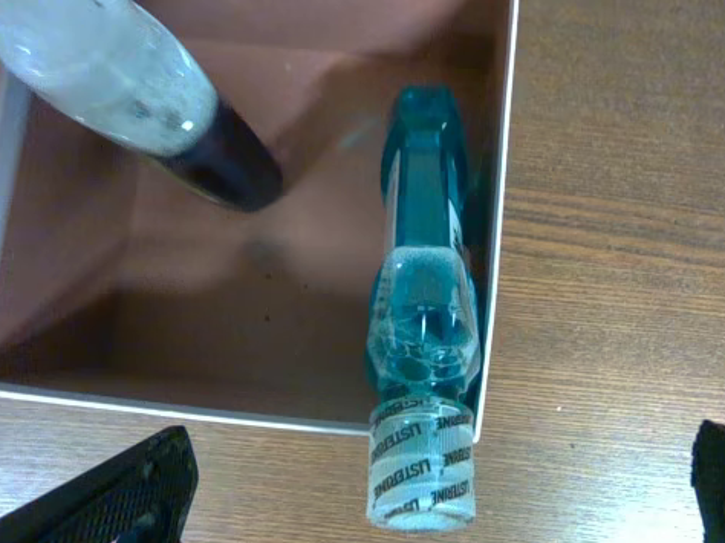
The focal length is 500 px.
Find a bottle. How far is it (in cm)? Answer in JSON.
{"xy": [98, 58], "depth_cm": 15.6}
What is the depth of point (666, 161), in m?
0.28
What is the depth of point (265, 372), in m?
0.27
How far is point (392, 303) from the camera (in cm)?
15.7
